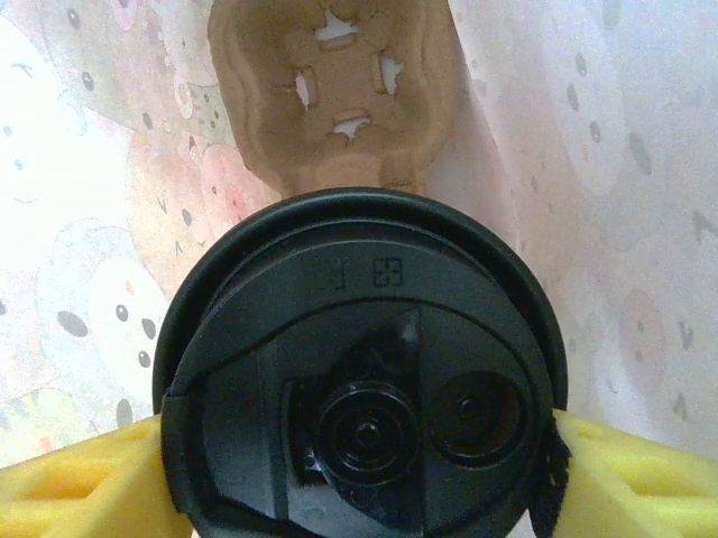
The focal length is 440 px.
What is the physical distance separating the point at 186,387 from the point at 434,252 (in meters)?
0.049

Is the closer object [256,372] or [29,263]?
[256,372]

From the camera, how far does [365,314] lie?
3.02 inches

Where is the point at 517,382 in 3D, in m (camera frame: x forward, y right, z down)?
(0.079, 0.029, 0.020)

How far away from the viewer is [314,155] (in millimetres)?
252

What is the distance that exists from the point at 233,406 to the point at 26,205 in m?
0.084

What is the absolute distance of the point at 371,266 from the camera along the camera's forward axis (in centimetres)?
7.7

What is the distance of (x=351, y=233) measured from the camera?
0.266 ft

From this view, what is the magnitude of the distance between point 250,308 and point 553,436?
0.194 feet

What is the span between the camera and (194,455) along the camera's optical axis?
0.077 m

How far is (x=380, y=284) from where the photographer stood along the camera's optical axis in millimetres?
77

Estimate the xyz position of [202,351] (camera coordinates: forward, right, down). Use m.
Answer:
(0.076, -0.026, 0.014)

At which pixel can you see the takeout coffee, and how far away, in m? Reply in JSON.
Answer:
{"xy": [359, 381], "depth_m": 0.076}

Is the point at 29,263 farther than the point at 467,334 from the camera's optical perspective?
Yes

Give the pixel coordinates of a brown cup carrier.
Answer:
(337, 90)

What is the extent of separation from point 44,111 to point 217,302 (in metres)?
0.089

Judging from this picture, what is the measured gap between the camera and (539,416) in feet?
0.266

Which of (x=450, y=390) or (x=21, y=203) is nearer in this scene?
(x=450, y=390)

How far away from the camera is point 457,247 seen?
9.1 centimetres
